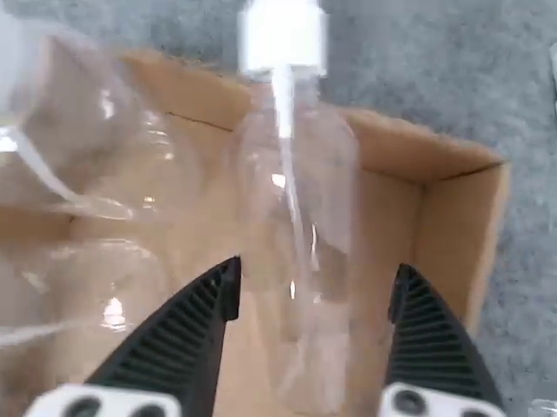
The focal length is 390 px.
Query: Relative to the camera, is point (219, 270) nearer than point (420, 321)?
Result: no
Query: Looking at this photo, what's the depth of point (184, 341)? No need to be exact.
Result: 94 mm
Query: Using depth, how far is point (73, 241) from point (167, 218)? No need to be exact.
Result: 46 mm
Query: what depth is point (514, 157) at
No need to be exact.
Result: 180 mm
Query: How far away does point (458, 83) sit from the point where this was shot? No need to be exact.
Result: 187 mm
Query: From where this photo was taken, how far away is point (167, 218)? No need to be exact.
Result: 186 mm
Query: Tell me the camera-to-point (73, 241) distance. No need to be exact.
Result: 187 mm
